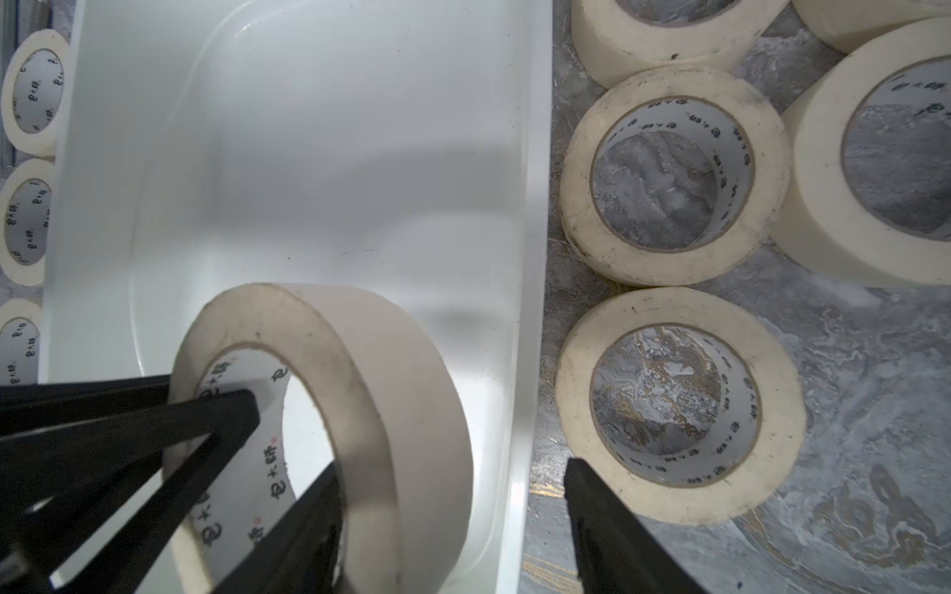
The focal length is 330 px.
What lateral offset do the fingertips have to make up to be aligned with the tape roll seen at (695, 102)? Answer in a sentence. -> Laterally, the tape roll seen at (695, 102) lies away from the gripper tips by 12.9 centimetres to the right.
How far away does the tape roll seen at (695, 102) sit from the point where this was shot? Answer in a sentence. -> In this image, the depth of the tape roll seen at (695, 102) is roughly 18.4 centimetres.
